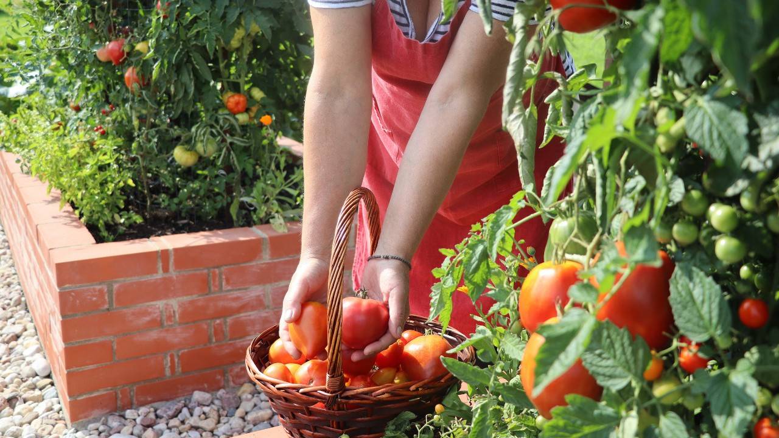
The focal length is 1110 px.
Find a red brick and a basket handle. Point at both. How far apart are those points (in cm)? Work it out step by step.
Red brick: at (103, 262), depth ≈ 244.6 cm
Basket handle: at (339, 280), depth ≈ 149.5 cm
Offset across the image ≈ 56.3 cm
Depth offset = 244.6 - 149.5 = 95.1 cm
Total distance = √(offset across the image² + depth offset²) = √(56.3² + 95.1²) = 110.5 cm
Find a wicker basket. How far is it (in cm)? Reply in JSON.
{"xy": [334, 393], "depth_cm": 146.9}
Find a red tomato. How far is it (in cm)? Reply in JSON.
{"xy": [642, 302], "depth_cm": 99.4}
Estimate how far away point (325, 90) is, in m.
1.764
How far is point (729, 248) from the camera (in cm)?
95.3
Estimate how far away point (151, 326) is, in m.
2.555
